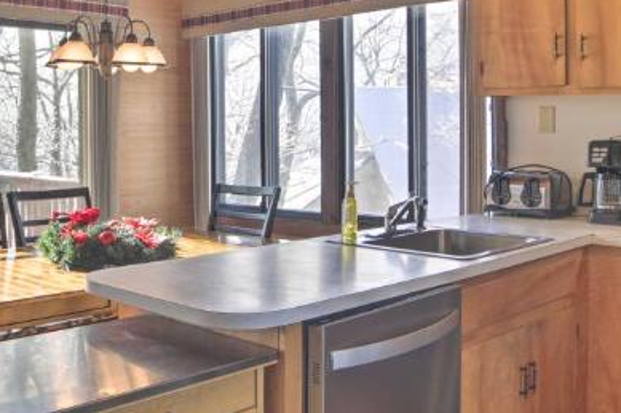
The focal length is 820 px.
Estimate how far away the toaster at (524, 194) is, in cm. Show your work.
Edge pixels: (485, 189), (574, 193)
Real size ≈ 38.0 cm
Size in pixels = sqrt((574 - 485)^2 + (193 - 189)^2) = 89 px
Depth = focal length * real size / size in pixels = 820 * 38.0 / 89 = 350.1 cm
